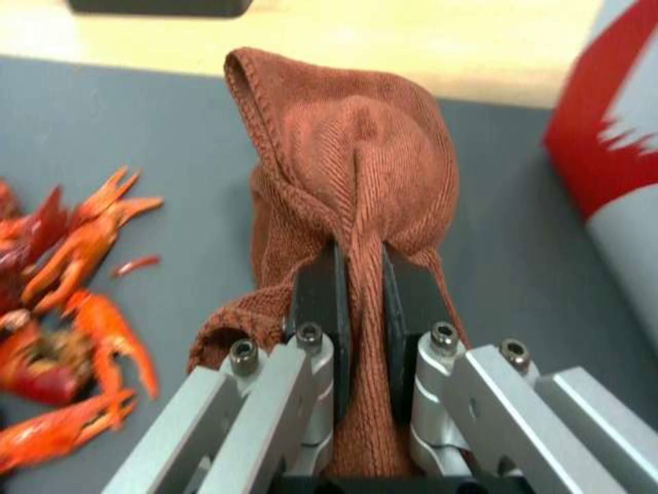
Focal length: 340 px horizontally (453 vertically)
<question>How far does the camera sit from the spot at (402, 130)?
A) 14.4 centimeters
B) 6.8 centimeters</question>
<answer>A</answer>
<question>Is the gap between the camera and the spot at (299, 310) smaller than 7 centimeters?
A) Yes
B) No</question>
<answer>B</answer>
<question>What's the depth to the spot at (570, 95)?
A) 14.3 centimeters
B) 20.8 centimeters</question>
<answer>B</answer>
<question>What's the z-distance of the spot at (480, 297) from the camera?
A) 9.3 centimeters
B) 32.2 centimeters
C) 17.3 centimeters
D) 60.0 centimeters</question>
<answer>C</answer>
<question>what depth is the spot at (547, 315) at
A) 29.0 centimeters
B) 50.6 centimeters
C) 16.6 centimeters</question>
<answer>C</answer>
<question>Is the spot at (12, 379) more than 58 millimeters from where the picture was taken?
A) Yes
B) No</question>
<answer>A</answer>
